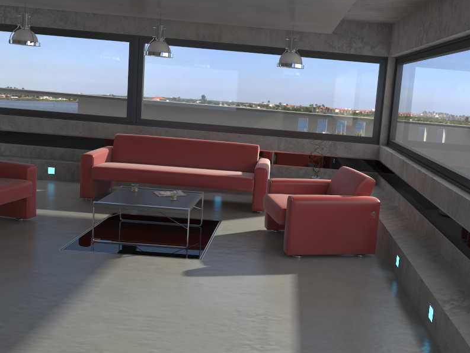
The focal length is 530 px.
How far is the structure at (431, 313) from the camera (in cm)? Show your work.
Opposite edges: (432, 306), (430, 322)
True span ~ 12.1 cm
Span in the image = sqrt((432 - 430)**2 + (322 - 306)**2) = 16 px
Depth = focal length * true span / span in the image = 530 * 12.1 / 16 = 400.8 cm
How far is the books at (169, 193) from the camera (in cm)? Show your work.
Opposite edges: (154, 194), (184, 193)
True span ~ 36.4 cm
Span in the image = sqrt((184 - 154)**2 + (194 - 193)**2) = 30 px
Depth = focal length * true span / span in the image = 530 * 36.4 / 30 = 643.1 cm
